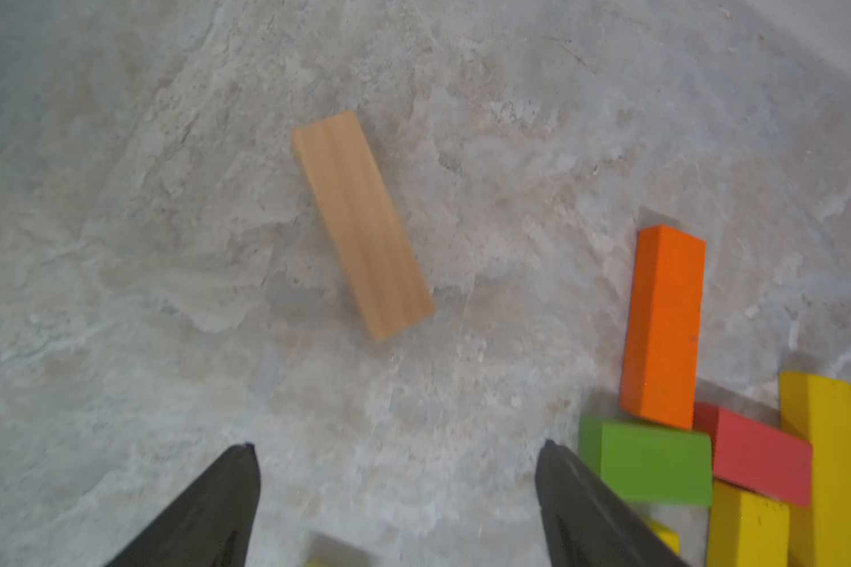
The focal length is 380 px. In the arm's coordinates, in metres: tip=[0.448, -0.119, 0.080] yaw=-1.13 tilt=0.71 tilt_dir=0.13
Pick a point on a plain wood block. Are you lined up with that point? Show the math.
Plain wood block: pixel (393, 298)
Spot straight below the gripper: (362, 408)
Gap right in the image ≈ 0.010 m
Gap up in the image ≈ 0.040 m
Image right, in the arm's axes = (cos(yaw), sin(yaw)) = (cos(-1.13), sin(-1.13)) = (0.427, -0.904)
Image up, in the arm's axes = (-sin(yaw), cos(yaw)) = (0.904, 0.427)
Move = gap right · image right + gap up · image up = 0.010 · (0.427, -0.904) + 0.040 · (0.904, 0.427) = (0.040, 0.008) m
Target = tip + move = (0.448, -0.119) + (0.040, 0.008) = (0.488, -0.111) m
Length of the move = √(0.040² + 0.008²) = 0.041 m
Lined up (within 0.02 m)? 0.041 ≥ 0.02, so no
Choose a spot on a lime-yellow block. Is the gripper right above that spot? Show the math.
Lime-yellow block: pixel (818, 400)
Spot straight below the gripper: (362, 408)
Gap right in the image ≈ 0.235 m
Gap up in the image ≈ -0.006 m (measured in the arm's xy plane; from this camera angle, the point appears above the landing spot)
Image right, in the arm's axes = (cos(yaw), sin(yaw)) = (cos(-1.13), sin(-1.13)) = (0.427, -0.904)
Image up, in the arm's axes = (-sin(yaw), cos(yaw)) = (0.904, 0.427)
Move = gap right · image right + gap up · image up = 0.235 · (0.427, -0.904) + (-0.006) · (0.904, 0.427) = (0.095, -0.215) m
Target = tip + move = (0.448, -0.119) + (0.095, -0.215) = (0.543, -0.334) m
Length of the move = √(0.095² + (-0.215)²) = 0.235 m
Lined up (within 0.02 m)? 0.235 ≥ 0.02, so no
